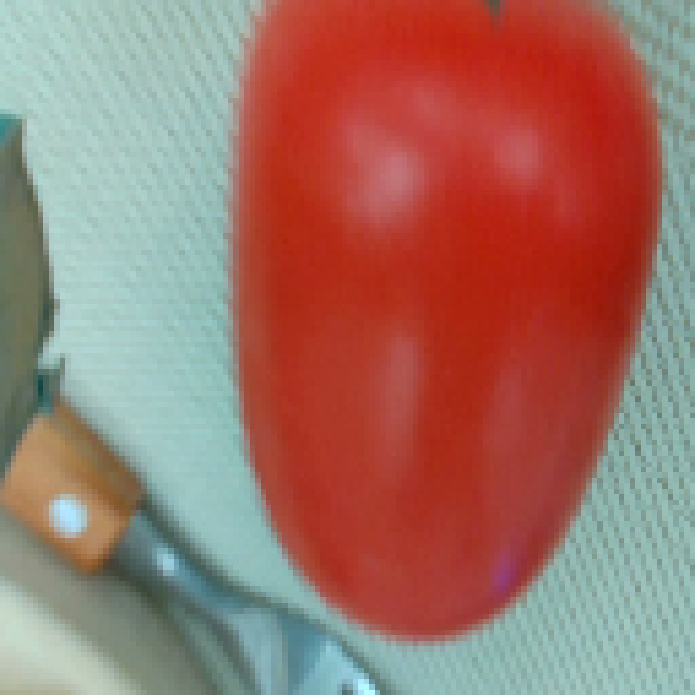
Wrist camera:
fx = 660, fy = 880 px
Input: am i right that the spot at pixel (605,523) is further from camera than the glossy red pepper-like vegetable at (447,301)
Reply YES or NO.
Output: YES
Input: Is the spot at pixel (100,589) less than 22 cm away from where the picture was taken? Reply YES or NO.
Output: YES
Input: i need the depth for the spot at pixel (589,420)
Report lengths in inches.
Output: The camera is 2.6 in from the spot at pixel (589,420).
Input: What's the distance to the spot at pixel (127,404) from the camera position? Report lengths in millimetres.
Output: Approximately 109 mm.
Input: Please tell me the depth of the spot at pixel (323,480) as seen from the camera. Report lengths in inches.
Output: Looks like 2.5 in.
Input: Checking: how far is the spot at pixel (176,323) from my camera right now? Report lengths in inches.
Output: Approximately 4.1 in.
